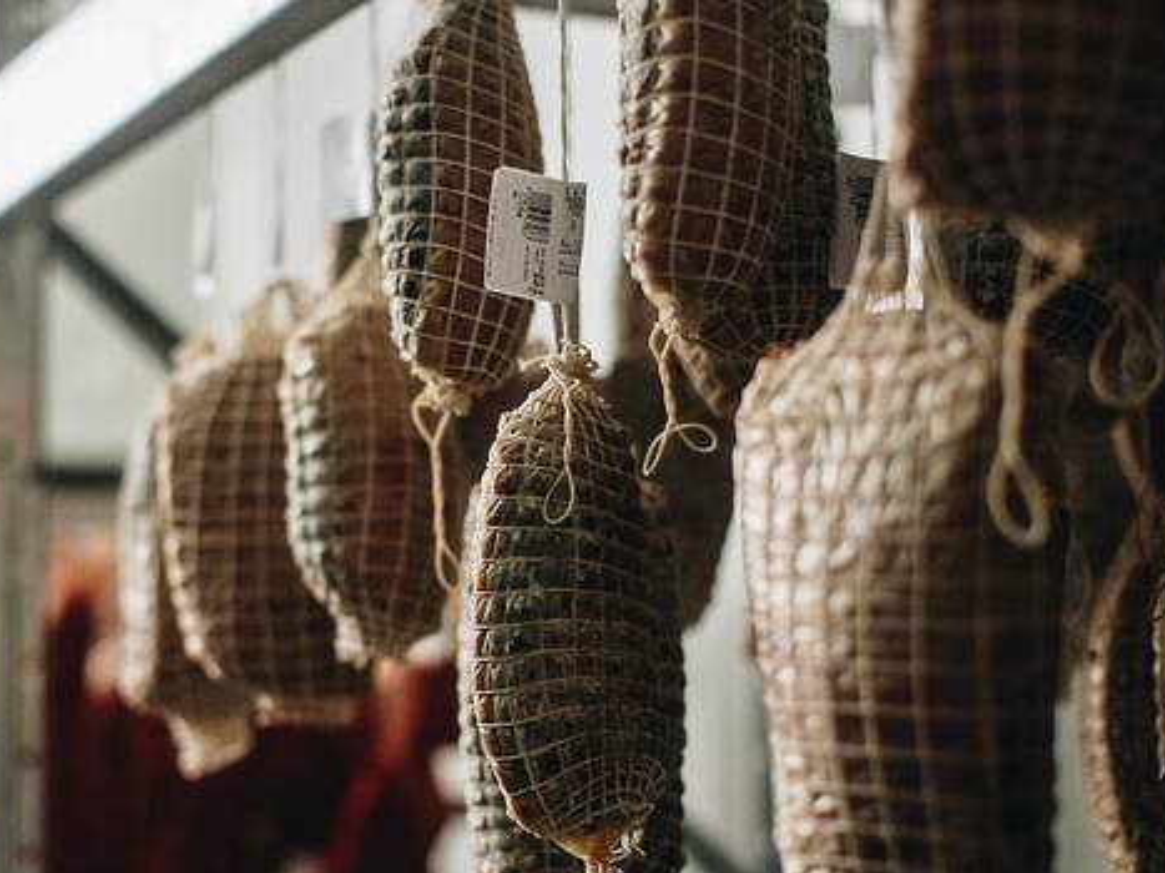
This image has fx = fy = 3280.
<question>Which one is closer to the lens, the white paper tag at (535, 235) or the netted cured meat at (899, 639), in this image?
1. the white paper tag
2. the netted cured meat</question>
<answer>2. the netted cured meat</answer>
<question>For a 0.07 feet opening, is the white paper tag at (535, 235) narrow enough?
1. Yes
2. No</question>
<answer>2. No</answer>
